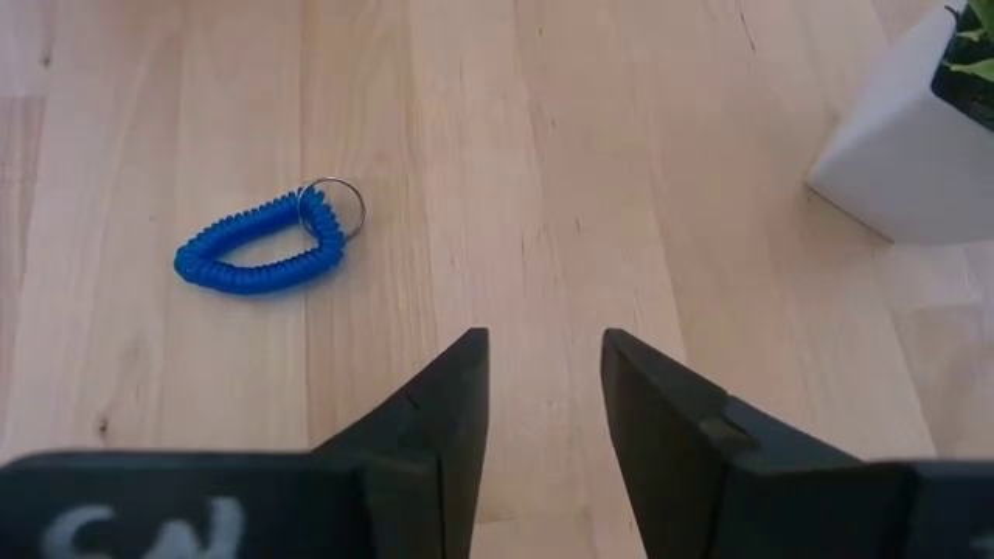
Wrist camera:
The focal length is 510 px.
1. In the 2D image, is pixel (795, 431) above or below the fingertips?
below
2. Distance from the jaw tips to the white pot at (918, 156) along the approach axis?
3.1 inches
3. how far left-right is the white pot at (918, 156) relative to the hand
right: 5.3 inches
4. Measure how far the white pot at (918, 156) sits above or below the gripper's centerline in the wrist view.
up: 1.4 inches
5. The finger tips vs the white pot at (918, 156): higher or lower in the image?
lower
